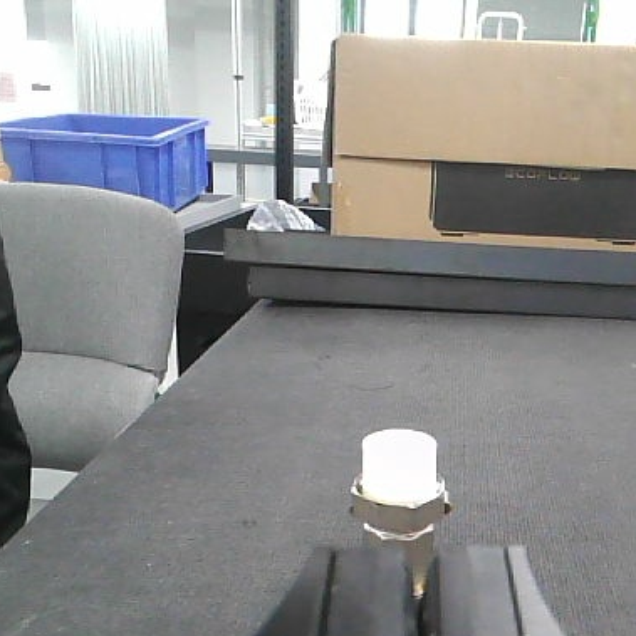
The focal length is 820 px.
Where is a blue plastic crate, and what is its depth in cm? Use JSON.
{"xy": [113, 155], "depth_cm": 130.4}
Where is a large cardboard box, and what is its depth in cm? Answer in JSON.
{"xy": [549, 141], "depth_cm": 85.6}
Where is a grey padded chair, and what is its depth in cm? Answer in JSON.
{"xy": [79, 321], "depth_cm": 107.7}
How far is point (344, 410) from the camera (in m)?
0.651
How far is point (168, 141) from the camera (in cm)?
137.2
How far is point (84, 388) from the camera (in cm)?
108.0
